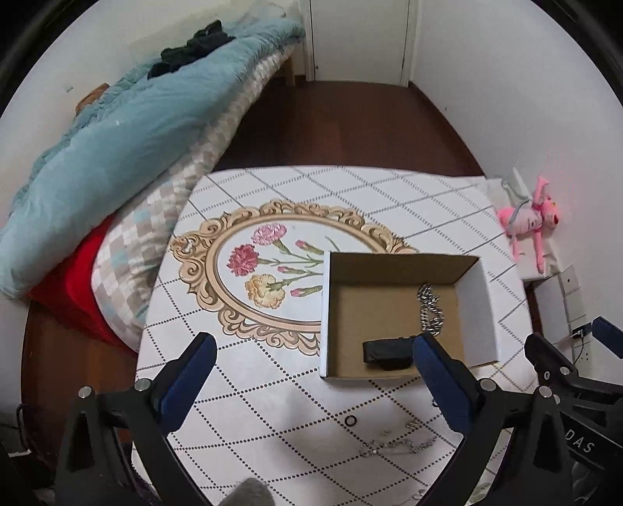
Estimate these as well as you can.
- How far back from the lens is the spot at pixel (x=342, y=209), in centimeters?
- 34.4 cm
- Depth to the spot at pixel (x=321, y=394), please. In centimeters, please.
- 22.8 cm
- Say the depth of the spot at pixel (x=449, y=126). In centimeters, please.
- 115.6 cm
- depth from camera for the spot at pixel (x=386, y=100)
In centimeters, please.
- 145.1 cm
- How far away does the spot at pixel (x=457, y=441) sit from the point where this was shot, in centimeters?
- 18.2 cm
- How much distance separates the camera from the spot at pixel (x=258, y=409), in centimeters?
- 22.1 cm
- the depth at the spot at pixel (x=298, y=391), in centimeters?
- 23.1 cm
